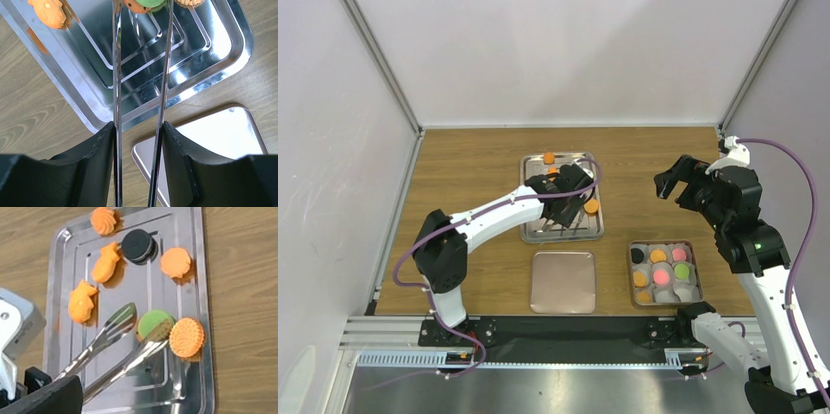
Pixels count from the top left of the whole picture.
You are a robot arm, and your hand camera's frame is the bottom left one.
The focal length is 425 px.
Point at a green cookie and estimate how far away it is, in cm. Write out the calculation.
Pixel: (156, 321)
Endpoints: (138, 328), (166, 314)
Size in pixels = sqrt((166 - 138)**2 + (328 - 314)**2) = 31 px
True size ~ 4.1 cm
Distance = focal length * true size / size in pixels = 425 * 4.1 / 31 = 56.2 cm
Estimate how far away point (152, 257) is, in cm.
58.7
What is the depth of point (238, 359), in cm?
49.5
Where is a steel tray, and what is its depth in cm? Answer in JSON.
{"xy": [141, 407], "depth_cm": 53.2}
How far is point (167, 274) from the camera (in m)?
0.551
